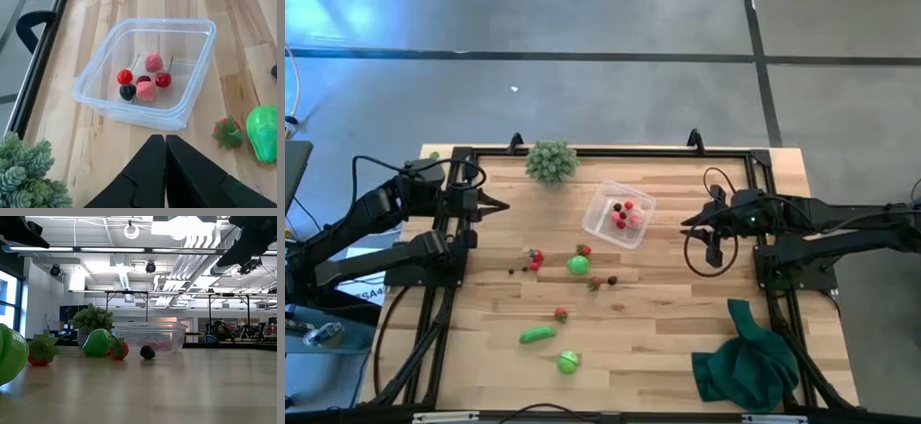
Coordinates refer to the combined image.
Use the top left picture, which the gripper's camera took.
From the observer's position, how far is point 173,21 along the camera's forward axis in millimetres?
446

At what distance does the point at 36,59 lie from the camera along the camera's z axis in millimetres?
605

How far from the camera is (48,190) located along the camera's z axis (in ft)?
1.006

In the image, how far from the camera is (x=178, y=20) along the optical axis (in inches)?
17.45

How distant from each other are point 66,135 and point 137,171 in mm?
414

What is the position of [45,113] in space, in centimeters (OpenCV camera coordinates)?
(-15.7, 1.5, 52.2)

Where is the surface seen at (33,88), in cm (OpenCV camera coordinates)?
(-19.0, -2.9, 55.9)

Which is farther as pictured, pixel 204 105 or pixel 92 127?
pixel 92 127

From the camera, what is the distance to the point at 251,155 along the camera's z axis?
35.8 centimetres

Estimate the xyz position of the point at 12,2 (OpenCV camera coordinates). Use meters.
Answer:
(-1.236, -0.990, 2.985)

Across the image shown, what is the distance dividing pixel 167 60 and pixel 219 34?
3.86 inches

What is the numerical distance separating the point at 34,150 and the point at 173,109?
16.5cm

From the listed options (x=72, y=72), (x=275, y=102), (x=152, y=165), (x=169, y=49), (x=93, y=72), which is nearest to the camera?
(x=152, y=165)

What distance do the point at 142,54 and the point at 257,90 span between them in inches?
8.16

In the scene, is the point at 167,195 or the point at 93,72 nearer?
the point at 167,195

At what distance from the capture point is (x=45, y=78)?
58.2cm

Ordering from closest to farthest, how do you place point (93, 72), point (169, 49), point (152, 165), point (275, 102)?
1. point (152, 165)
2. point (275, 102)
3. point (93, 72)
4. point (169, 49)

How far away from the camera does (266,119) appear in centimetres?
33.5

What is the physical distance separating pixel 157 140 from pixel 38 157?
0.819ft

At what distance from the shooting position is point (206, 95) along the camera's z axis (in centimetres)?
43.5

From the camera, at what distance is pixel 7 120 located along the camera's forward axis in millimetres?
1908
